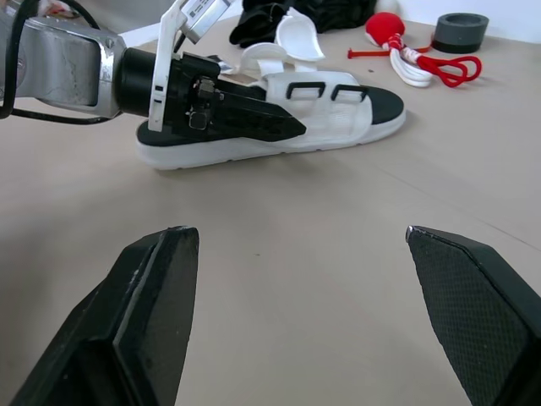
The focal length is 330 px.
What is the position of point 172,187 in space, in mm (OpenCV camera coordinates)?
(-86, -13, 294)

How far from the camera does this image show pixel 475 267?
69 mm

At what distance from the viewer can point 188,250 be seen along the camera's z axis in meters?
0.087

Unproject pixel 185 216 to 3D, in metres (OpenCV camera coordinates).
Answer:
(-0.066, 0.011, 0.265)

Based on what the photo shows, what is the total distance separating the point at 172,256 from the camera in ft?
0.242

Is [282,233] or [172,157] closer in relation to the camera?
[282,233]

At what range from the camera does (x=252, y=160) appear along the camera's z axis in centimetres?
31.3

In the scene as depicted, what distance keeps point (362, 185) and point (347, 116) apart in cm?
7.1

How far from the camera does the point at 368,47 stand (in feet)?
1.747

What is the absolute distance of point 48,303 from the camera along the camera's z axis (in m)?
0.216

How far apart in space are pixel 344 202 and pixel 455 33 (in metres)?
0.375

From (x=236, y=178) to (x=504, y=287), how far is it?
0.246 metres

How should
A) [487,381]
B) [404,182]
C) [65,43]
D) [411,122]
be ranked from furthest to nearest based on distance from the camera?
[411,122]
[404,182]
[65,43]
[487,381]

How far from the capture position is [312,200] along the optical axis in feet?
0.867

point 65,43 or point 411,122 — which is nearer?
point 65,43

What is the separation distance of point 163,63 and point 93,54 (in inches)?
1.89

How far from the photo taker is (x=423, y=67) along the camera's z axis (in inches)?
17.09

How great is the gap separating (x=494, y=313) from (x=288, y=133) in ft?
0.737

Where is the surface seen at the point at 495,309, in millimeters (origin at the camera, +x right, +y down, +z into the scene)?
(43, 20, 63)

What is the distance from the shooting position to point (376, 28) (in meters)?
0.512

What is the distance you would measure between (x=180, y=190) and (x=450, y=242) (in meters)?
0.241

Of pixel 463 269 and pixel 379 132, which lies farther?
pixel 379 132

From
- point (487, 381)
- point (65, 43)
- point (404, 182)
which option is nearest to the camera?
point (487, 381)
